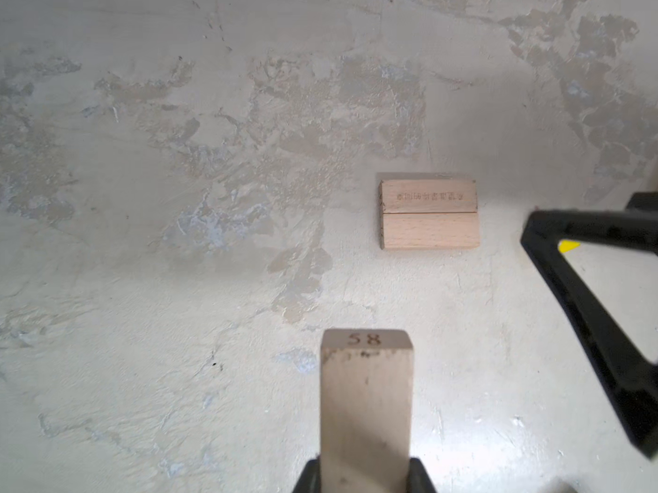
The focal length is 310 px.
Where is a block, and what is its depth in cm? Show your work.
Position in the image: (364, 358)
Opposite edges: (320, 442), (409, 442)
Size in pixels = 409 - 320 = 89 px
Actual size ~ 2.3 cm
Distance = focal length * actual size / size in pixels = 310 * 2.3 / 89 = 8.0 cm
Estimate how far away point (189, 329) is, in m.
0.23
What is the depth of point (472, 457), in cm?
24.3
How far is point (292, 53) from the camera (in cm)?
25.7
